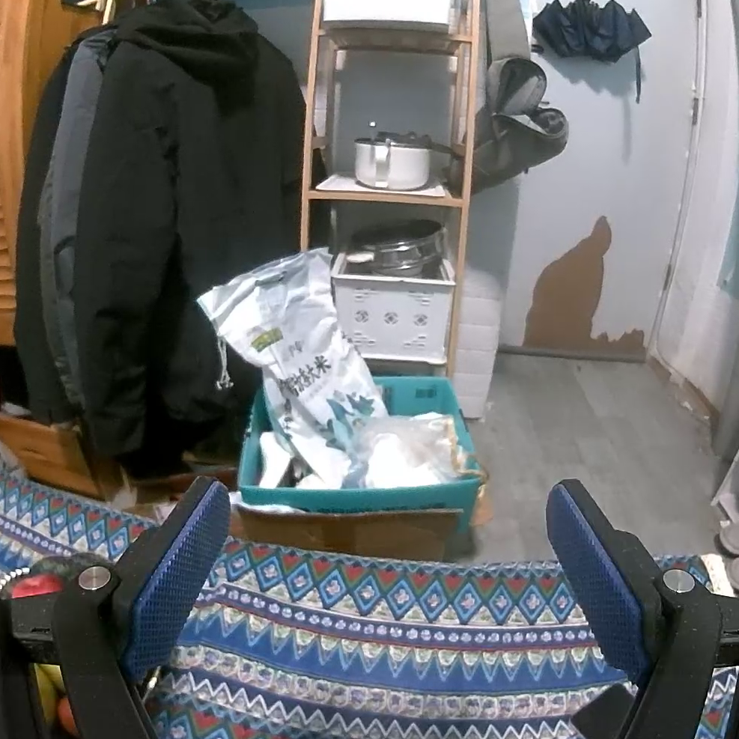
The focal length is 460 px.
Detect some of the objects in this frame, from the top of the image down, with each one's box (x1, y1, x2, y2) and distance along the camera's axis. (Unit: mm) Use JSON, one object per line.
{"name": "white cooking pot", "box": [355, 133, 431, 192], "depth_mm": 782}
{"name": "white plastic rice bag", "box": [198, 249, 387, 489], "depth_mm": 676}
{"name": "white storage box", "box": [332, 255, 455, 365], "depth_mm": 846}
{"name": "teal plastic bin", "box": [238, 377, 481, 549], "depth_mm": 856}

